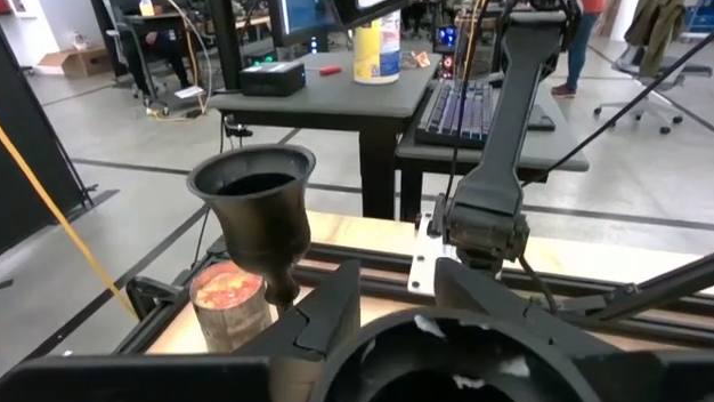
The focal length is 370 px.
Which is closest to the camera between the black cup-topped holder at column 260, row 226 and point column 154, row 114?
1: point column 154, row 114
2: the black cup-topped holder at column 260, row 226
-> 2
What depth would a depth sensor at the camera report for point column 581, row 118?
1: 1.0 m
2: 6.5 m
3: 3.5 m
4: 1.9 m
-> 3
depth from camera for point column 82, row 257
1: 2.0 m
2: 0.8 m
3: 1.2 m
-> 1
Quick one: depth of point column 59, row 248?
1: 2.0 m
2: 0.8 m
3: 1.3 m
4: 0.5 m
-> 1
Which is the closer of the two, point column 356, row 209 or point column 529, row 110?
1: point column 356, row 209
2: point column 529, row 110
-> 2
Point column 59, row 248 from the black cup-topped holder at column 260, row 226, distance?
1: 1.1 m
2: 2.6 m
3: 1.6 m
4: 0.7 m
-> 2
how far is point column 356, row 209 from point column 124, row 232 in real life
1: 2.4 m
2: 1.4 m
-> 2
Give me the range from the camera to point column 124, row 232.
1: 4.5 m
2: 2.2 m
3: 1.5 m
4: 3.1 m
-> 2
